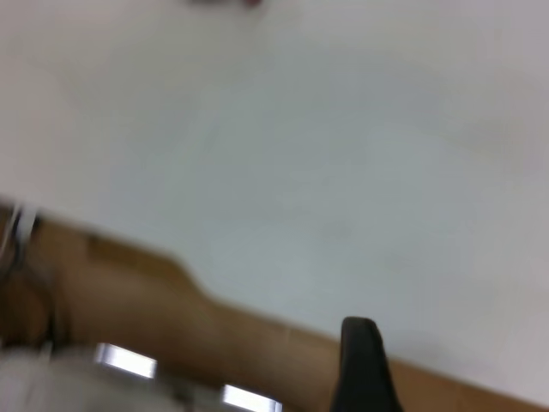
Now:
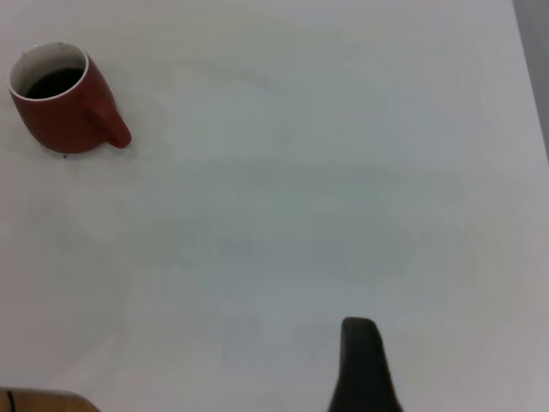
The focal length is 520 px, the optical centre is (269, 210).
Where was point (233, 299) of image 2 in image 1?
[337, 212]
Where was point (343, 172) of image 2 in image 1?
[489, 96]
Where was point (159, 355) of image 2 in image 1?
[257, 249]
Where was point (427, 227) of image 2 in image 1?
out of view
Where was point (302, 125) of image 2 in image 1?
[456, 29]
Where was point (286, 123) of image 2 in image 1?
[439, 22]
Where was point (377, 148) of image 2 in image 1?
[536, 75]
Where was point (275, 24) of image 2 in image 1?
out of view
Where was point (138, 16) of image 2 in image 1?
out of view
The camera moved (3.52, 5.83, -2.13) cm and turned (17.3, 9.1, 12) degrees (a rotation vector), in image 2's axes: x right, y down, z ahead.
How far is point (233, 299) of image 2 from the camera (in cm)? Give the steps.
In image 1: (337, 212)
Lens distortion: small
Without the rotation = (337, 212) rotated by (-17.3, -9.1, -12) degrees = (271, 366)
Shift in y = 366 − 299 = 67 px
Pixels from centre = 366 − 210 = 156 px
Depth = (focal length × move down − pixels from centre × move ahead) ÷ shift = (520 × 5.83 − 156 × (-2.13)) ÷ 67 = (3031.6 − (-332.28)) ÷ 67 = 3363.88 ÷ 67 = 50.2 cm
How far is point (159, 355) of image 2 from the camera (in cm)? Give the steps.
In image 1: (257, 249)
Lens distortion: small
Without the rotation = (257, 249) rotated by (-17.3, -9.1, -12) degrees = (196, 428)
Shift in y = 428 − 355 = 73 px
Pixels from centre = 428 − 210 = 218 px
Depth = (focal length × move down − pixels from centre × move ahead) ÷ shift = (520 × 5.83 − 218 × (-2.13)) ÷ 73 = (3031.6 − (-464.34)) ÷ 73 = 3495.94 ÷ 73 = 47.9 cm
